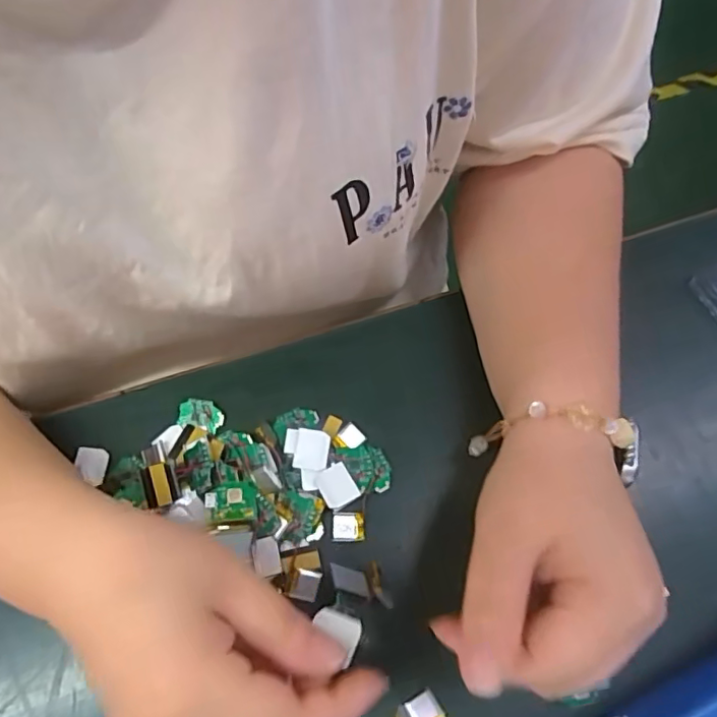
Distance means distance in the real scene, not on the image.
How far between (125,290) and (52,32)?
9.3 centimetres

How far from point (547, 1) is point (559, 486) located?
197mm

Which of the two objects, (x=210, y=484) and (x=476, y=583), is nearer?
(x=476, y=583)

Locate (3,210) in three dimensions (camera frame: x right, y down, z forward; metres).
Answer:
(-0.120, -0.050, 0.192)

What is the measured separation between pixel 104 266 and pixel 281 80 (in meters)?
0.097

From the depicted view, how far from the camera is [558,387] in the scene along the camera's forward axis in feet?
0.826

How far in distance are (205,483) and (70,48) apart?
0.197 m

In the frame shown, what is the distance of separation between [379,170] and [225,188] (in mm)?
66

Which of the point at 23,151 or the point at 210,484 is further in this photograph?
the point at 210,484

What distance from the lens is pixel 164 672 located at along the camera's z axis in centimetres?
19.5

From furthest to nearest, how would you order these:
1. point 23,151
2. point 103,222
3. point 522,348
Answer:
1. point 522,348
2. point 103,222
3. point 23,151

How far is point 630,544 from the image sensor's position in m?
0.215

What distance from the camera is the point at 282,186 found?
218 millimetres

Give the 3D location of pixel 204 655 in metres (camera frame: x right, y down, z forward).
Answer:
(-0.054, 0.103, 0.198)

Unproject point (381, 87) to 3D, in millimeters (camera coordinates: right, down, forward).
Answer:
(9, -101, 213)

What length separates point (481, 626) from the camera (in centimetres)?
19.8

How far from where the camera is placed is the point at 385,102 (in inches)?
8.55

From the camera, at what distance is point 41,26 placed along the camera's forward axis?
18.2 cm

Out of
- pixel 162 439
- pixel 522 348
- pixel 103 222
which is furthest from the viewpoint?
pixel 162 439

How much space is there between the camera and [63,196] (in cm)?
19.9

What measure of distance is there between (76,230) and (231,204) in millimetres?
56

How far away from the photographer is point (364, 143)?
223 millimetres
